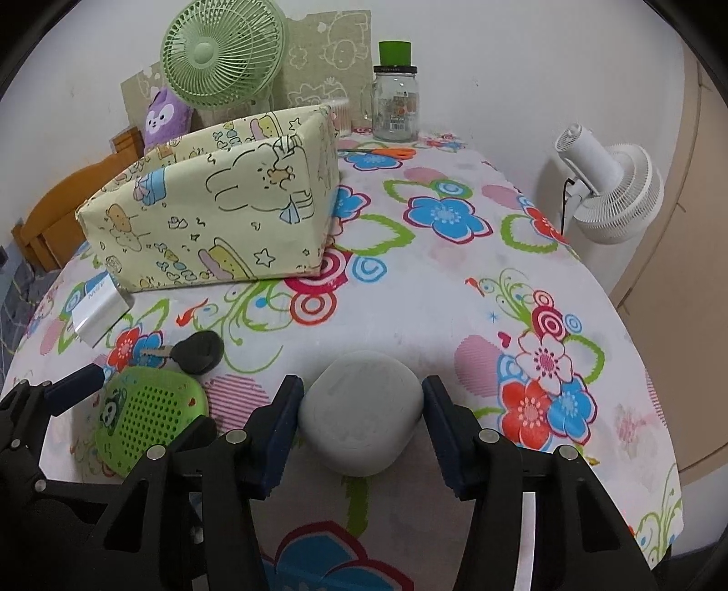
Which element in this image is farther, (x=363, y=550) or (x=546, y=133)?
(x=546, y=133)

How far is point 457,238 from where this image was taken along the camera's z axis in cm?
21.6

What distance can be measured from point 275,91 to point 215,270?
0.506m

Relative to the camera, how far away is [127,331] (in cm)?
16.9

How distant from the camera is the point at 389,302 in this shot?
6.84 inches

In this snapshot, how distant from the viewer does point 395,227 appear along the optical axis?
0.228 metres

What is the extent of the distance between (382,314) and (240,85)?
0.390 meters

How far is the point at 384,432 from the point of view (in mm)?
95

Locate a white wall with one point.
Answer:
(523,68)

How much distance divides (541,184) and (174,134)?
2.943ft

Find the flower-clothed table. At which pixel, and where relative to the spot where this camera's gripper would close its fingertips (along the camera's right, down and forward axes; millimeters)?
[455, 282], offset (63, -56, 54)

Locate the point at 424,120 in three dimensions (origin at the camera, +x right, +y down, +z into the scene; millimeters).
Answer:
(136, -416, 496)

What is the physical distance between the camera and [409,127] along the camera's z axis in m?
0.392

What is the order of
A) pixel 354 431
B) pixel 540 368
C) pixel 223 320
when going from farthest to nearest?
pixel 223 320, pixel 540 368, pixel 354 431

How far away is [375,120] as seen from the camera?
403mm

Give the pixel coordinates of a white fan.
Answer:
(610, 191)

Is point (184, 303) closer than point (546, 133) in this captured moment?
Yes

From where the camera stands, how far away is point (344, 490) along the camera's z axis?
0.343 feet

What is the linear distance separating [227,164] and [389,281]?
0.124 metres

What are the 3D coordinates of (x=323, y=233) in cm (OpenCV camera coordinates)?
(-2.6, -5.3, 18.6)
